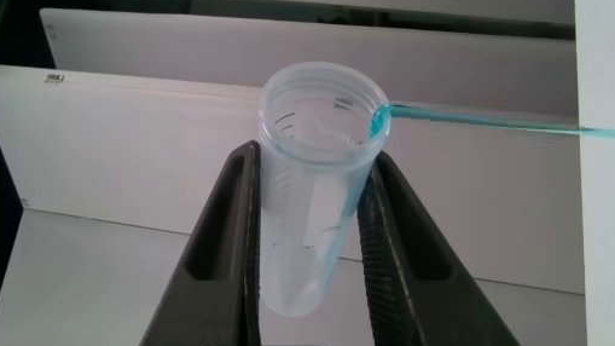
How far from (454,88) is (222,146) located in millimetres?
600

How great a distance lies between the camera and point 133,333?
3.395 feet

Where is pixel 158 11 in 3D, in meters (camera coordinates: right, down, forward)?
(-0.561, -0.609, 1.419)

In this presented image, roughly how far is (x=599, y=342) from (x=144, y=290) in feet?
3.42

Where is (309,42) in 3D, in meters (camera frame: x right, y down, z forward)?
(0.004, -0.336, 1.016)

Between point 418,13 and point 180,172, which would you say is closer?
point 180,172

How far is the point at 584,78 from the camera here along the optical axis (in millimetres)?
319

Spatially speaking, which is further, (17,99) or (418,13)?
(418,13)

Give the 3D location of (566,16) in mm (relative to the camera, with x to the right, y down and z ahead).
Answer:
(836, -510, 1351)

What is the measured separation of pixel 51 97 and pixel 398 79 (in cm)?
86.9

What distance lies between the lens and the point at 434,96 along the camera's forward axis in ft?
3.41

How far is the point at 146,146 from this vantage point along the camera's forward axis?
937mm

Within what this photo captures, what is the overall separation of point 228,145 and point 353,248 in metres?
0.40

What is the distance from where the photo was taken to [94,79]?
2.883ft

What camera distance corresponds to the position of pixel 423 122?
0.81 metres

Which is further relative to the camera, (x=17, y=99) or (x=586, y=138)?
(x=17, y=99)

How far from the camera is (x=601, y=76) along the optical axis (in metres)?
0.30

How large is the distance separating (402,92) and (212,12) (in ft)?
2.68

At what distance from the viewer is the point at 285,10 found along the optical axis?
141.7 centimetres

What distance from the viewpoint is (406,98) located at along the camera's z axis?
41.49 inches

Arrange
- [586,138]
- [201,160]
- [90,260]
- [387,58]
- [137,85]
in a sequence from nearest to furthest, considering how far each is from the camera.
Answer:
[586,138]
[137,85]
[201,160]
[387,58]
[90,260]

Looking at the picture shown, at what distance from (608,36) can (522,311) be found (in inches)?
33.17

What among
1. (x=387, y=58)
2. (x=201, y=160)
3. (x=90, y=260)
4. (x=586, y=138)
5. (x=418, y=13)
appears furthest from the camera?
(x=418, y=13)
